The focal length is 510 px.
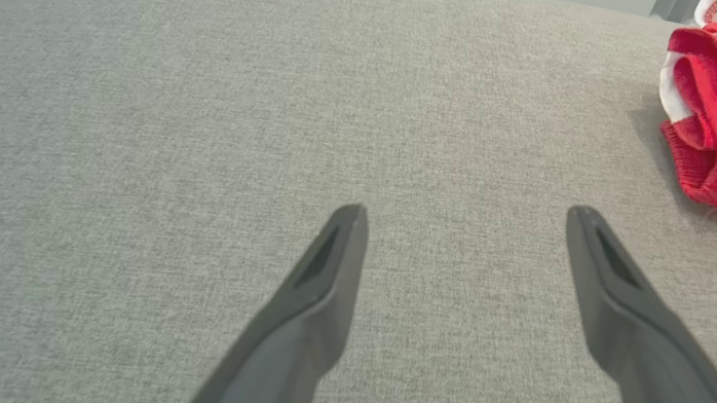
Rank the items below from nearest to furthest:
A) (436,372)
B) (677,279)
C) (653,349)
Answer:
(653,349) < (436,372) < (677,279)

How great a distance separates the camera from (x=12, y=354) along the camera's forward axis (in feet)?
0.620

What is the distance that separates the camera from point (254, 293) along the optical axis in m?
0.202

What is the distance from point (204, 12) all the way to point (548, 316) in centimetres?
27.5

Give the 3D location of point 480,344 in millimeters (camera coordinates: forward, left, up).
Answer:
(188, -47, -55)

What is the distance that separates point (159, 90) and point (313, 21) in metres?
0.108

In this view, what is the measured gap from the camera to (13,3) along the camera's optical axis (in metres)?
0.346

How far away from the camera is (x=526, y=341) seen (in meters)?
0.189

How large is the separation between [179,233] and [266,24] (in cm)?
16.4

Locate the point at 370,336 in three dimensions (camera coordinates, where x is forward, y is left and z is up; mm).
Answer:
(191, -5, -51)

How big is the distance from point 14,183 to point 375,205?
6.02 inches

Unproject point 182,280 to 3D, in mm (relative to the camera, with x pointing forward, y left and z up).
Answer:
(206, 66, -30)

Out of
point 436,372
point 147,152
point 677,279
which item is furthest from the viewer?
point 147,152

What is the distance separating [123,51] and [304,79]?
102 millimetres

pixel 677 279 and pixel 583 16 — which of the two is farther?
pixel 583 16

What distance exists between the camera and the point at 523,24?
0.350 meters

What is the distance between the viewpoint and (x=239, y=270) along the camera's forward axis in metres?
0.208

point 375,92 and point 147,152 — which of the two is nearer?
point 147,152

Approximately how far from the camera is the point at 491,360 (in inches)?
7.28

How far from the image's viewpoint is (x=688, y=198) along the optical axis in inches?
9.26

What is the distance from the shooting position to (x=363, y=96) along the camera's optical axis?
0.278m

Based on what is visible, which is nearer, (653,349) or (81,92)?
(653,349)

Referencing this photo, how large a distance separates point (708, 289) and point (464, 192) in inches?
4.73
